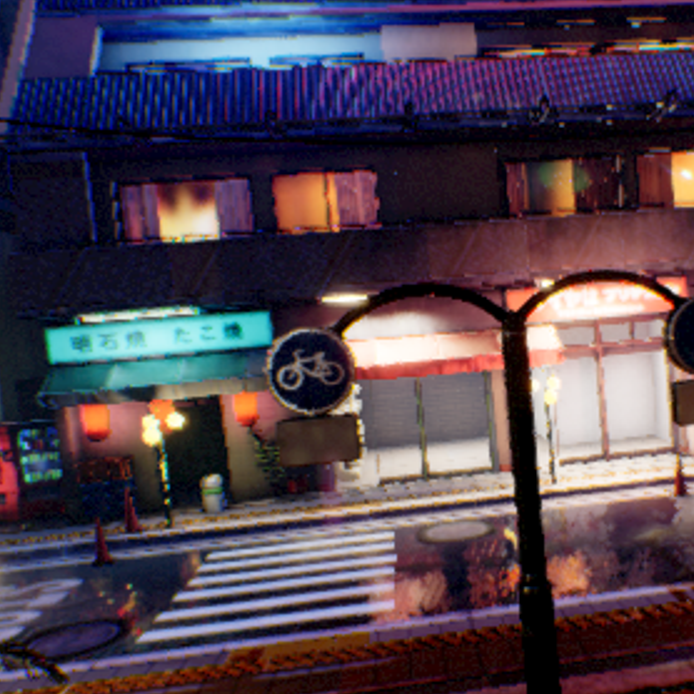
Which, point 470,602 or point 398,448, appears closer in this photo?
point 470,602

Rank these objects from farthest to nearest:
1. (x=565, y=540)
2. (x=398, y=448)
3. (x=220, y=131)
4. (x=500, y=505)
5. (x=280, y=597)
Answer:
(x=398, y=448) → (x=220, y=131) → (x=500, y=505) → (x=565, y=540) → (x=280, y=597)

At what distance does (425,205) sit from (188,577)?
29.3ft

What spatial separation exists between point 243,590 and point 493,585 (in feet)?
12.2

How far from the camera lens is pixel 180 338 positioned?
17464mm

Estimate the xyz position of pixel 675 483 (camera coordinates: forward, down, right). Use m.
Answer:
(14.12, 2.59, 6.22)

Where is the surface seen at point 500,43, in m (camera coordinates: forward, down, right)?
(18.97, -7.15, 3.75)

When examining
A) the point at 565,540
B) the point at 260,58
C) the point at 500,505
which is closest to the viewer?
the point at 565,540

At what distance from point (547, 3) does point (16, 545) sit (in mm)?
15692

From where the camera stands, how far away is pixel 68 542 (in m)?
15.9

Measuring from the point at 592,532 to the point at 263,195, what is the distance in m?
9.83

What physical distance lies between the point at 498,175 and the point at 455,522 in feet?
25.3

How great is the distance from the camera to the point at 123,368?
17474 mm

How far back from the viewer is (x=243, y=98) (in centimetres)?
1691

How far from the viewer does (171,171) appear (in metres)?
17.8

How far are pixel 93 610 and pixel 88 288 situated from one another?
6667mm

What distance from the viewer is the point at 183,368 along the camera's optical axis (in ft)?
56.3

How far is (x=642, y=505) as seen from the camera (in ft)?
45.1

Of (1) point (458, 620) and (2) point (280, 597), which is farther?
(2) point (280, 597)

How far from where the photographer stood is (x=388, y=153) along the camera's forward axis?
17.4m

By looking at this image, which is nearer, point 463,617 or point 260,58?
point 463,617

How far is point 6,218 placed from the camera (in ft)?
69.6

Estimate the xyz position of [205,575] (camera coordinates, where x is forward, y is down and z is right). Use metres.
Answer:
(13.13, 3.63, -2.09)
